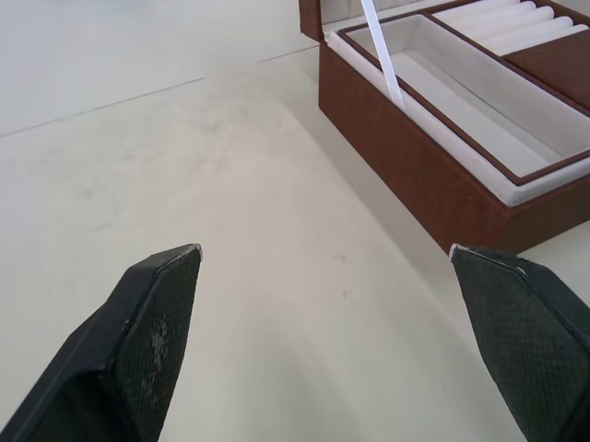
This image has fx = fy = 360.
the point at column 365, row 166/the point at column 415, row 315 farther from lens = the point at column 365, row 166
estimated depth of the point at column 88, row 135 = 271 mm
point-to-point distance the point at column 73, row 210–the point at column 134, row 173 = 44 mm
viewer distance to the point at column 73, row 210 = 222 mm
more distant of the point at column 473, row 164 / the point at column 134, row 173 = the point at column 134, row 173
the point at column 552, row 150 depth estimate = 186 mm
the point at column 415, row 315 to the point at column 365, row 166 straight line = 107 mm
